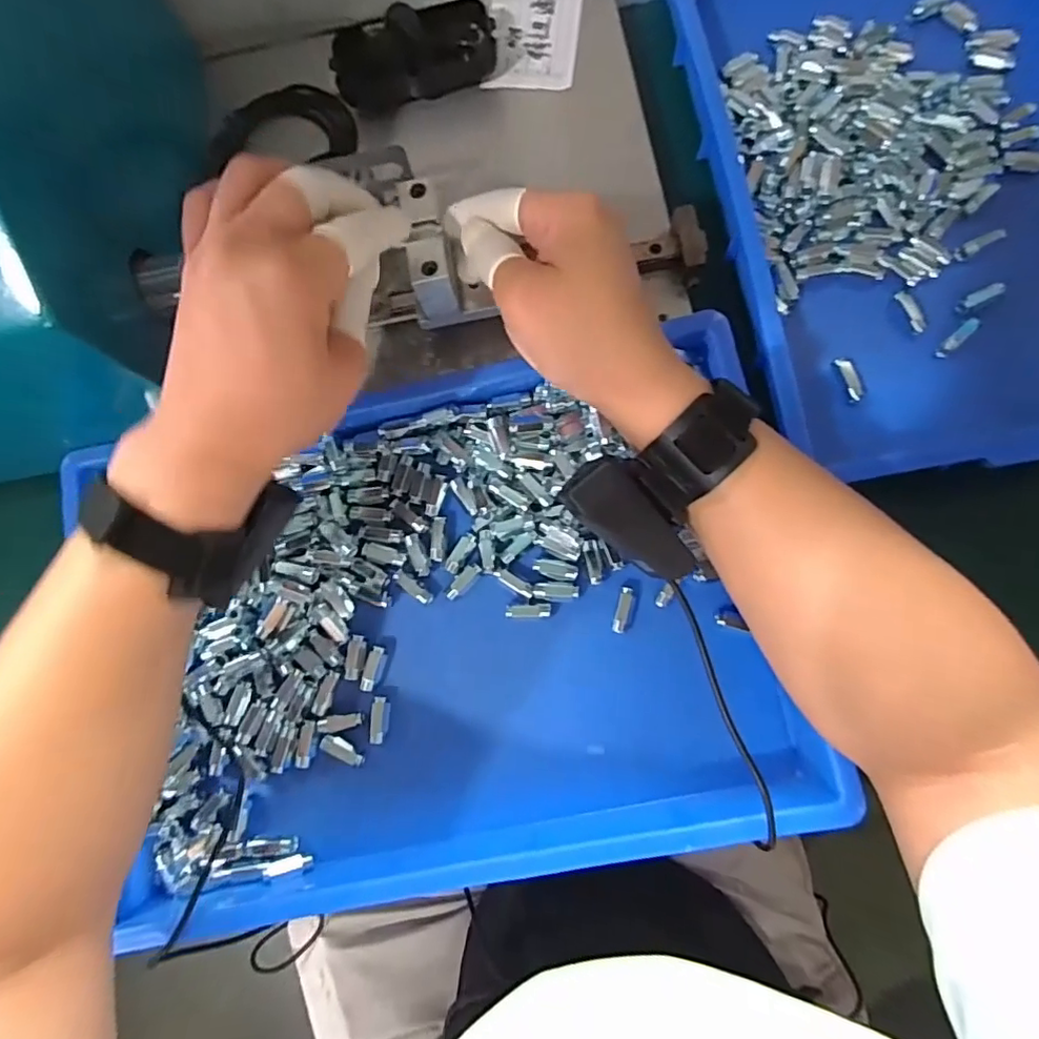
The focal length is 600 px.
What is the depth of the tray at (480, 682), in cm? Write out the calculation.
Edge pixels: (251, 802), (864, 797)
Physical span ≈ 35.6 cm
Span in the image = √((864 − 251)² + (802 − 797)²) = 613 px
Distance = focal length × physical span / span in the image = 600 × 35.6 / 613 = 34.8 cm
